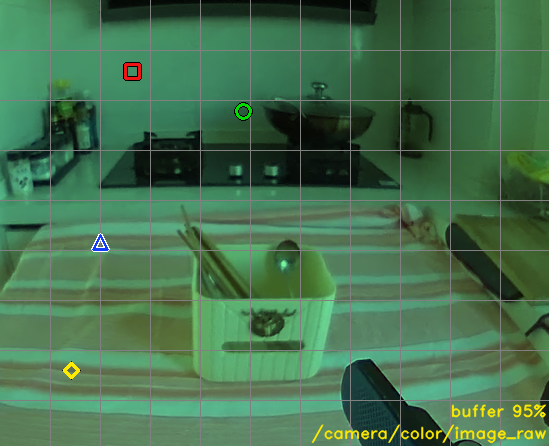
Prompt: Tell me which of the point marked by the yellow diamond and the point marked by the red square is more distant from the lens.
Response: The point marked by the red square.

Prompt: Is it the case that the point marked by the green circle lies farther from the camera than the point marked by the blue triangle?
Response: Yes.

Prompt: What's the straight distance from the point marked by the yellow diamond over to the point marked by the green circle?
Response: Approximately 1085 mm.

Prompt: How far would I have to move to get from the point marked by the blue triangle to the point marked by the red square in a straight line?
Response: Approximately 738 mm.

